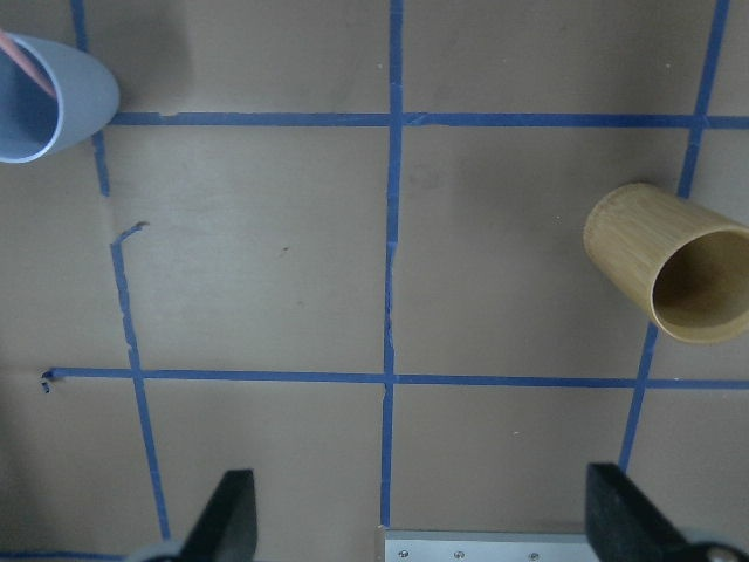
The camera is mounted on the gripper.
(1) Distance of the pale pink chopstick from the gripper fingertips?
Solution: 36.5 centimetres
